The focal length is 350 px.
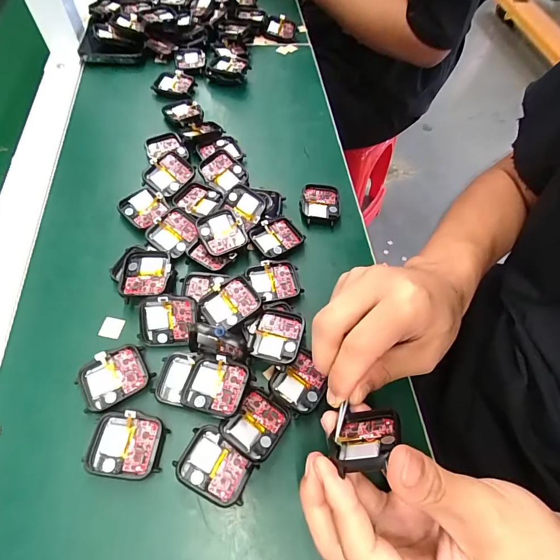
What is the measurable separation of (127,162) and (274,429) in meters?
0.314

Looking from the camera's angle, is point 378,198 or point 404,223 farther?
point 404,223

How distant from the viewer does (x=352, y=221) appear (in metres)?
0.343

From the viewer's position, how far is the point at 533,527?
6.47 inches

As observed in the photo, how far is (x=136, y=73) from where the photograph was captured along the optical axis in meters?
0.430

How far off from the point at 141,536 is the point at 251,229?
0.759 ft

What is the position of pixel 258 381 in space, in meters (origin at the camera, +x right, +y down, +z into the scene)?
(-0.016, 0.075, 0.260)

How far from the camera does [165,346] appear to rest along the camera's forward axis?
0.263 m

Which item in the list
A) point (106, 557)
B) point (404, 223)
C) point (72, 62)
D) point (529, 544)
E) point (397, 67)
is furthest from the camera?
point (404, 223)

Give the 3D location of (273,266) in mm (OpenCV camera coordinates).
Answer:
(-6, -12, 300)

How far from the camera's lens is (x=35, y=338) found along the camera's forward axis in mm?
265

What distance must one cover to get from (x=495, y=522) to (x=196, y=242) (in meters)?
0.265

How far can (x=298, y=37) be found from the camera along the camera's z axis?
19.87 inches

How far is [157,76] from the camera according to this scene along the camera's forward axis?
415 mm

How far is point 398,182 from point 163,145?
125.9 centimetres

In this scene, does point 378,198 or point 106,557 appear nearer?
point 106,557

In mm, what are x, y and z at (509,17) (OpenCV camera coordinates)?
(1310, -1498, 2001)

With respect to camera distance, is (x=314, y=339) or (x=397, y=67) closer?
(x=314, y=339)

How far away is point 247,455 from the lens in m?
0.223

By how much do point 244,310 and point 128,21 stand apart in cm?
41.1

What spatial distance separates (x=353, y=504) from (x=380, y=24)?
0.699 meters

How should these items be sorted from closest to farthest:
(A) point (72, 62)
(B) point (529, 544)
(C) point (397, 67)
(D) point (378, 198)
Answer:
(B) point (529, 544) → (A) point (72, 62) → (C) point (397, 67) → (D) point (378, 198)

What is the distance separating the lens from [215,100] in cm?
42.4
